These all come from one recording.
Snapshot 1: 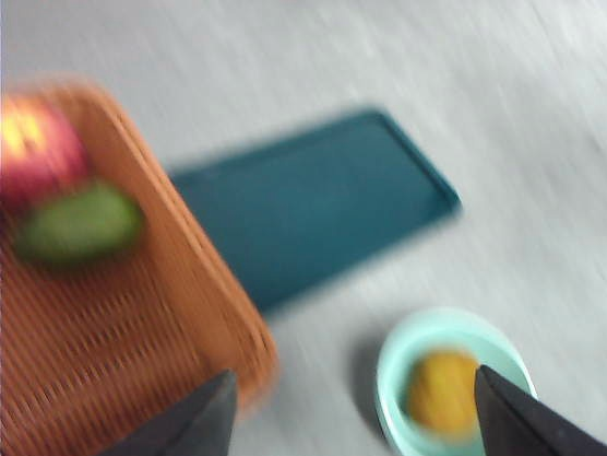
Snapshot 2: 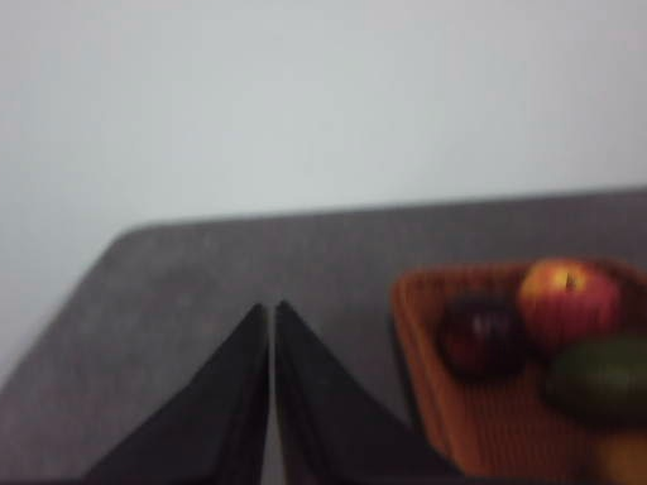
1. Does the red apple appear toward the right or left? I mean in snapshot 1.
left
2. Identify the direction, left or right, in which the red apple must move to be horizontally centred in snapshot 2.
left
